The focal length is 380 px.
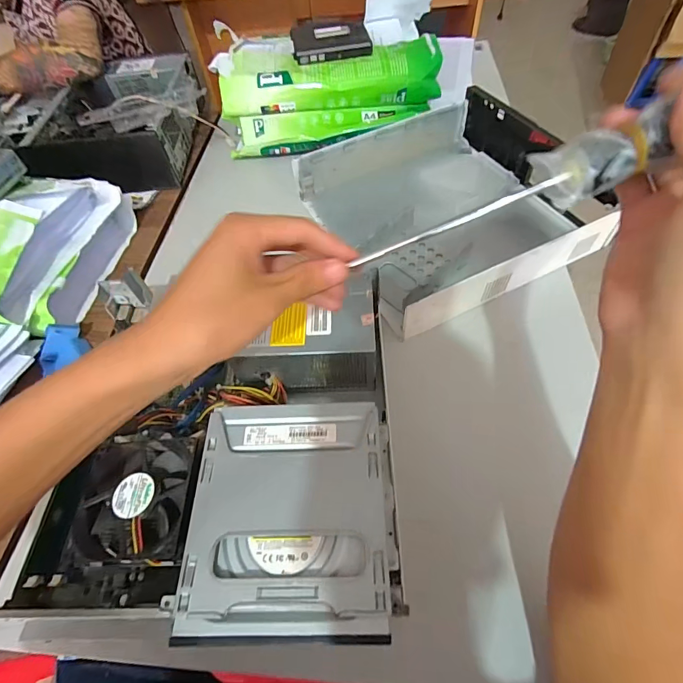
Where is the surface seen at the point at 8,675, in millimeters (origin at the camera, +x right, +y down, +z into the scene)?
(-708, 710, 803)

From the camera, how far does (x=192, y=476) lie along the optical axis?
307 millimetres

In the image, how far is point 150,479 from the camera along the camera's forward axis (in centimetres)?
31.2

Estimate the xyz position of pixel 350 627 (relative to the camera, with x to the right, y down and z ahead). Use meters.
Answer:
(0.006, 0.187, 0.248)

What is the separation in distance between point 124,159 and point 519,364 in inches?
34.68

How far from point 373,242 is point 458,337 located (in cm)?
19.9

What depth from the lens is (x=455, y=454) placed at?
1.296ft

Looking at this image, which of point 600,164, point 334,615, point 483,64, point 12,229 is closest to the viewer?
point 600,164

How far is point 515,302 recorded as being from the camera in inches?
18.98

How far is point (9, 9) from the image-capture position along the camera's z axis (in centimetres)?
102.8

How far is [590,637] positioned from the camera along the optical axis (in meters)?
0.224

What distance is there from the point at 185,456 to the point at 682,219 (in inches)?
14.19

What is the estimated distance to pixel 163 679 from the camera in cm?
44.8

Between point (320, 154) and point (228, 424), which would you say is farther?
point (320, 154)

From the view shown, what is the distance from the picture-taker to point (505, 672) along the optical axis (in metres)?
0.290

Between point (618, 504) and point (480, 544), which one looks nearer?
point (618, 504)

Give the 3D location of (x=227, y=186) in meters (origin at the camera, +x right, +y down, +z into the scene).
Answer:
(-0.219, -0.298, 0.726)

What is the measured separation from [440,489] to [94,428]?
30.1cm

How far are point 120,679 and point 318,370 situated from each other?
1.428 ft

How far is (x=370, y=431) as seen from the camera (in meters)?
0.317

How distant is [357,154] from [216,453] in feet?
1.731

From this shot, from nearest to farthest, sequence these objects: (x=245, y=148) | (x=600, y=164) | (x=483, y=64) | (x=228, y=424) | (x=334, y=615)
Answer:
(x=600, y=164) < (x=334, y=615) < (x=228, y=424) < (x=245, y=148) < (x=483, y=64)

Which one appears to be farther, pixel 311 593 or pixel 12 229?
pixel 12 229
